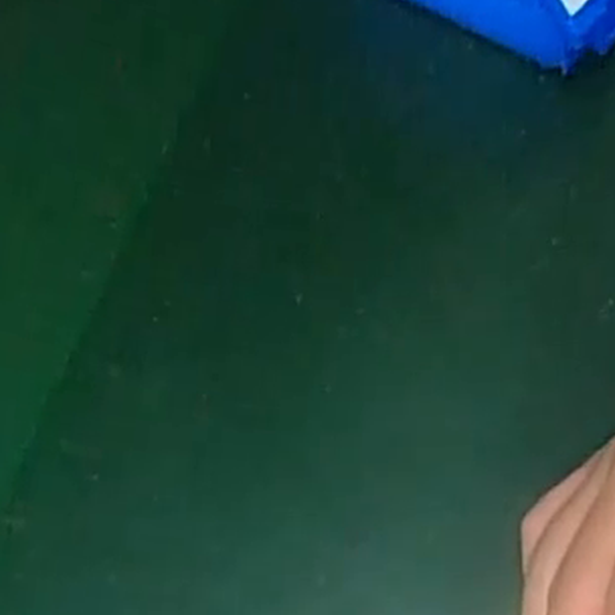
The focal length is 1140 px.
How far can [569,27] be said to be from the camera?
1.376 feet

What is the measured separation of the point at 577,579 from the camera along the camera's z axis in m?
0.302

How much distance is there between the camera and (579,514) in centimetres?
32.1

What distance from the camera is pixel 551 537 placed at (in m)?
0.331
